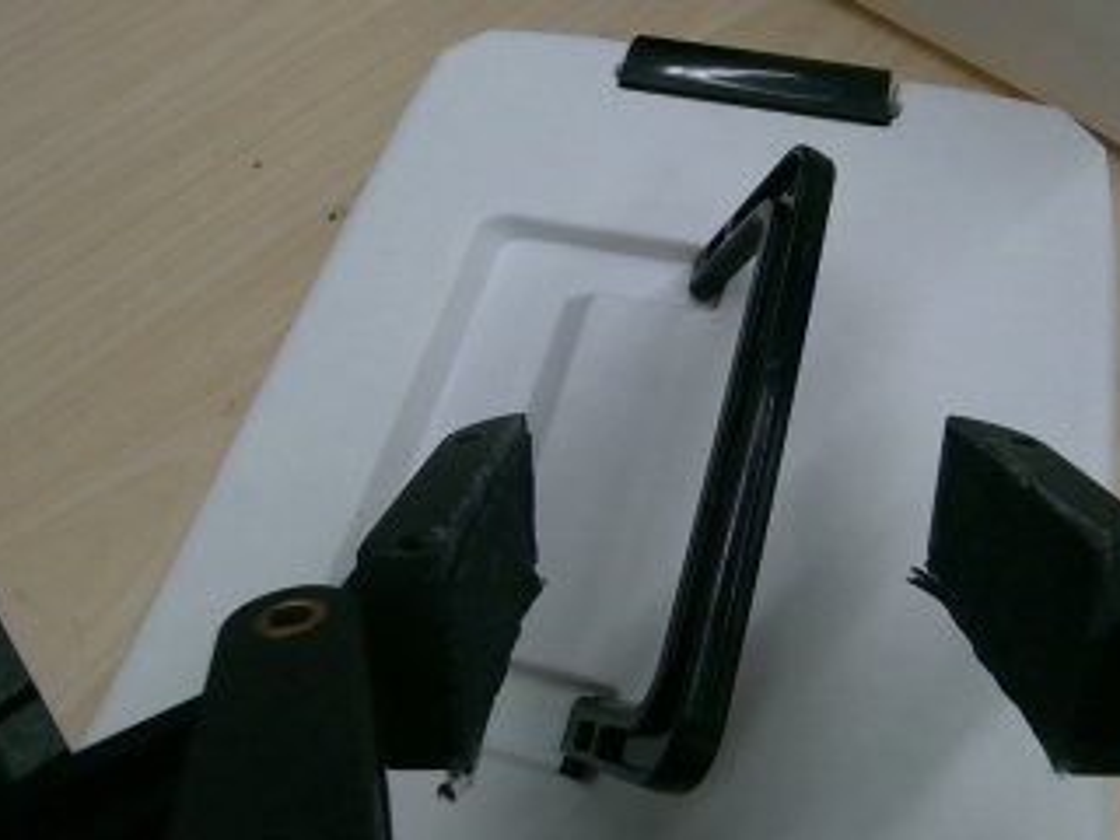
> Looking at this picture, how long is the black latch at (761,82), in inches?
2.7 in
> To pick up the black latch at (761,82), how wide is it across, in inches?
0.6 in
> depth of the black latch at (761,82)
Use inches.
7.4 in
